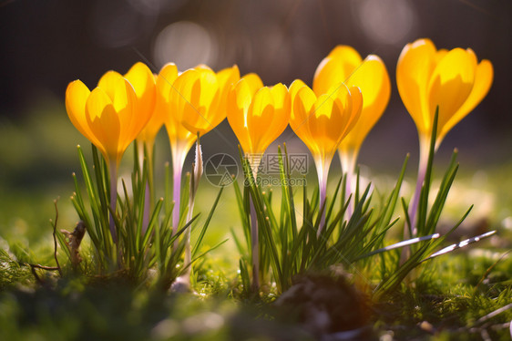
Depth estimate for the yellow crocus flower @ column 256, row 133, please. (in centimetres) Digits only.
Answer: 27.6
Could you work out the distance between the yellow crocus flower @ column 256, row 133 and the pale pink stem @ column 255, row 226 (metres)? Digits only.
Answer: 0.049
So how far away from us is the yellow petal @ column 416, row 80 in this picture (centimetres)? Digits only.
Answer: 29.6
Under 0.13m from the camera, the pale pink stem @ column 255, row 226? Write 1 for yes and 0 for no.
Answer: 0
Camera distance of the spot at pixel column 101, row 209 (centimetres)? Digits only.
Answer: 28.1
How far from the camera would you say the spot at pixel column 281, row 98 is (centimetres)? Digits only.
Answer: 27.1
